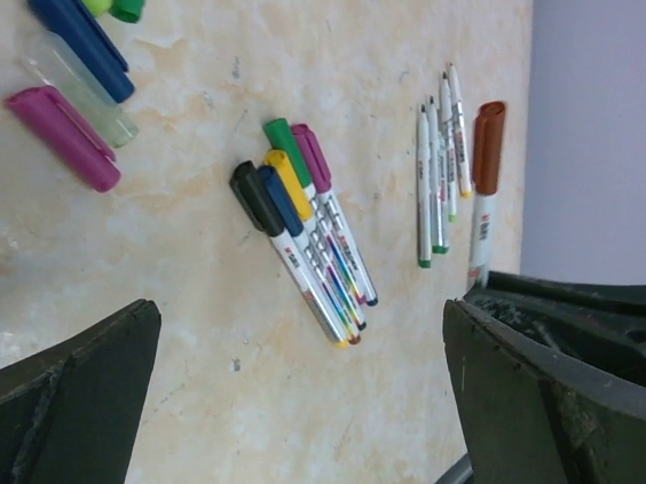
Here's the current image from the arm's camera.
From this vantage point, how far off is the point at (583,436)? Tell me briefly.
Estimated at 77 mm.
Pick the farther one: the point at (179,214) or the point at (556,425). Tell me briefly.
The point at (179,214).
What's the camera depth reading for the point at (506,135)? Tell me briefly.
Close to 648 mm.
Not the pixel distance, the real one: how far is the point at (583,436) from the point at (235,278)? Tell me briefly.
roughly 186 mm
Compute the norm of the vector from the point at (556,425) to the point at (179,214). Tell me briefly.
roughly 168 mm
